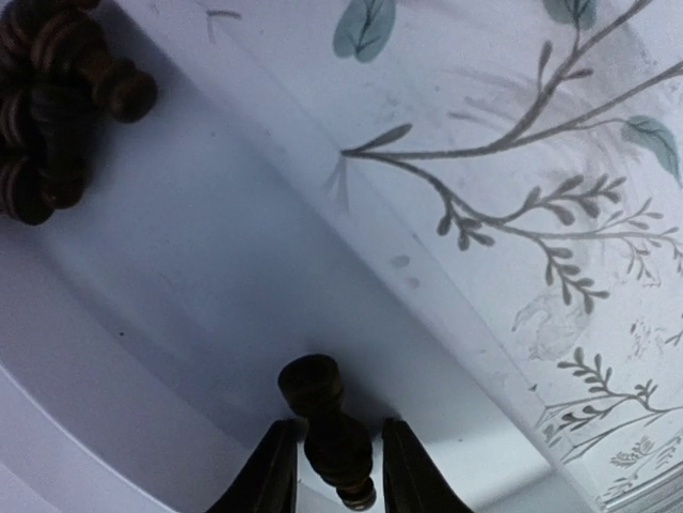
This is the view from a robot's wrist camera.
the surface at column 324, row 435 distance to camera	83 mm.
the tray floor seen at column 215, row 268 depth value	78 mm.
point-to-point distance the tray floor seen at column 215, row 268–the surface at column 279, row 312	18 mm.
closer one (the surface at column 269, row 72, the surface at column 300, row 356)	The surface at column 269, row 72.
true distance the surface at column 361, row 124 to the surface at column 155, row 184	45 mm.
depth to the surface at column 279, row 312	81 mm.
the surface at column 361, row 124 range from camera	66 mm.
